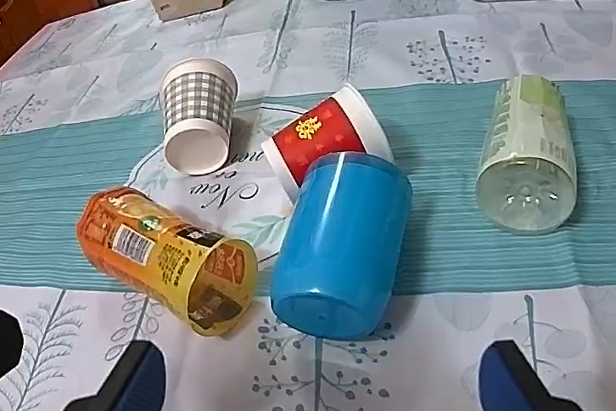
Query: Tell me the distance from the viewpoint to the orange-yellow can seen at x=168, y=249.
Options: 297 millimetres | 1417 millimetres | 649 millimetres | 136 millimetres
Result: 297 millimetres
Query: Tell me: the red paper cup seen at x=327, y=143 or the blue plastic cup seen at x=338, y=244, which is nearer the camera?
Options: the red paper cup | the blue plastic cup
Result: the blue plastic cup
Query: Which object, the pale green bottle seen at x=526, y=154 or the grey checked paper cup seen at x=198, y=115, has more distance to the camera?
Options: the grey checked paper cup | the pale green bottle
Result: the grey checked paper cup
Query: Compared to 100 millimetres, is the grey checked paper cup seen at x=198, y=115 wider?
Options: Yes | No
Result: No
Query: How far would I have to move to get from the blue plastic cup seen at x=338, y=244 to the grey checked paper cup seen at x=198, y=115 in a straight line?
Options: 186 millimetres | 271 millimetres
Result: 186 millimetres
